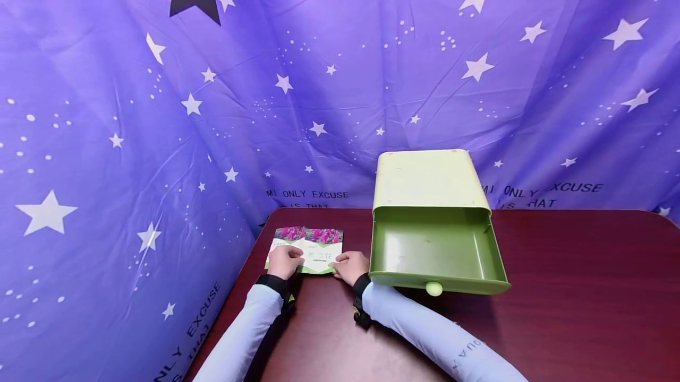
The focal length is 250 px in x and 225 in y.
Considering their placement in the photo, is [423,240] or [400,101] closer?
[423,240]

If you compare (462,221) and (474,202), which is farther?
(462,221)

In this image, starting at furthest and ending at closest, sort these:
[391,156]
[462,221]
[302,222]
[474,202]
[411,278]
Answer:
[302,222] > [391,156] > [462,221] > [474,202] > [411,278]

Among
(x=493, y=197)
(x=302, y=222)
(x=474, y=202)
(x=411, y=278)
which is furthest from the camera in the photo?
(x=302, y=222)

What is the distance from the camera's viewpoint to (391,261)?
443mm

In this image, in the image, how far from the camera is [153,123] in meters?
0.392

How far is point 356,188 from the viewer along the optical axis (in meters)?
0.718

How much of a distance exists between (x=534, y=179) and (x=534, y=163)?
48 millimetres

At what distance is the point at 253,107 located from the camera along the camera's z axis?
62.6cm

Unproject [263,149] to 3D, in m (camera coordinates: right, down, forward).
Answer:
(-0.192, -0.130, 0.705)

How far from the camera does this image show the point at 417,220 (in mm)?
498

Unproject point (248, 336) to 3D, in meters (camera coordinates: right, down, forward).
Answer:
(-0.143, 0.277, 0.425)

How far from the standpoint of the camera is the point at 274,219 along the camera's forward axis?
80.1cm

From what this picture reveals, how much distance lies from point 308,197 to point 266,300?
15.49 inches

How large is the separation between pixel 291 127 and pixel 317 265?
391 mm

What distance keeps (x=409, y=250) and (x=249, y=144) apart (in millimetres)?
509

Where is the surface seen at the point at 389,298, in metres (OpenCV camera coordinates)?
(0.099, 0.208, 0.431)

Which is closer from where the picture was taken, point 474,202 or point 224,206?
point 474,202

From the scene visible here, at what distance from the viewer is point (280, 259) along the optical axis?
0.539 meters

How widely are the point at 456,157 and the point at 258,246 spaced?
563 millimetres

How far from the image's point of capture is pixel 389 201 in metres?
0.461

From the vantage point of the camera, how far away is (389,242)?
18.34 inches

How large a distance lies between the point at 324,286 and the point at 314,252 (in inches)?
3.90
